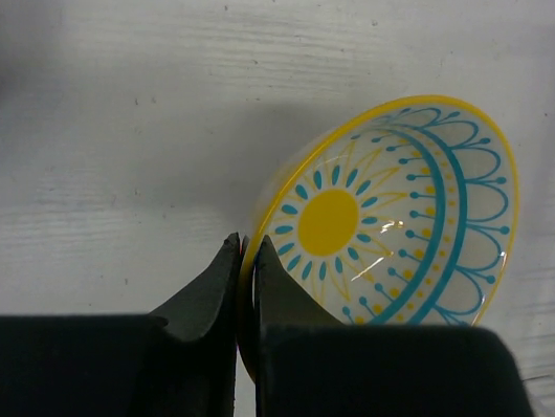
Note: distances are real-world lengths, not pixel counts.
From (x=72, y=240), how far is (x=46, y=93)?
0.072 metres

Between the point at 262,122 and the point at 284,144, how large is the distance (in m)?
0.017

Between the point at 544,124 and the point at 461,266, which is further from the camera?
the point at 544,124

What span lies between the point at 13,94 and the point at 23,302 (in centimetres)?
10.5

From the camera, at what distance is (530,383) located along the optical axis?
0.316m

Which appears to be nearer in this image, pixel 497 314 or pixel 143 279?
pixel 143 279

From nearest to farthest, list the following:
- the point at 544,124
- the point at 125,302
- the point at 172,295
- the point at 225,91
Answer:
the point at 172,295 < the point at 225,91 < the point at 125,302 < the point at 544,124

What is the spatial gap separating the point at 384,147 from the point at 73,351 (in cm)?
14.6

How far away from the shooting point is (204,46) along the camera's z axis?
19.1 cm

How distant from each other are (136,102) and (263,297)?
0.138m

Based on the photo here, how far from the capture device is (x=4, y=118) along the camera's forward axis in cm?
18.1

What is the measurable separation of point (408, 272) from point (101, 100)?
164 mm

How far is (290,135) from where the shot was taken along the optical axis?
21.4 cm

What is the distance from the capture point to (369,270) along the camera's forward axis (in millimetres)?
190

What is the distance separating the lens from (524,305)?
0.290m

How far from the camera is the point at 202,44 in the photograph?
191 millimetres

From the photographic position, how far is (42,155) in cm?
18.9

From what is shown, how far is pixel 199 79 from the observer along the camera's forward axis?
19.5 centimetres

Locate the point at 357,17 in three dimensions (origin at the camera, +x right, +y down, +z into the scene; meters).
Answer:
(0.040, -0.097, 0.203)

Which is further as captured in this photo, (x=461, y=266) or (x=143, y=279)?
(x=143, y=279)

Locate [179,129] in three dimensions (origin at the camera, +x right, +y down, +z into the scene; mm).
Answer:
(-49, -39, 200)

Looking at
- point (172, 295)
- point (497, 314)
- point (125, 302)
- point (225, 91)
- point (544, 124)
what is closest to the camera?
point (172, 295)

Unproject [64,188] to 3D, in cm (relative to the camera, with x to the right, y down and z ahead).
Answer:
(-10.4, -1.0, 19.6)
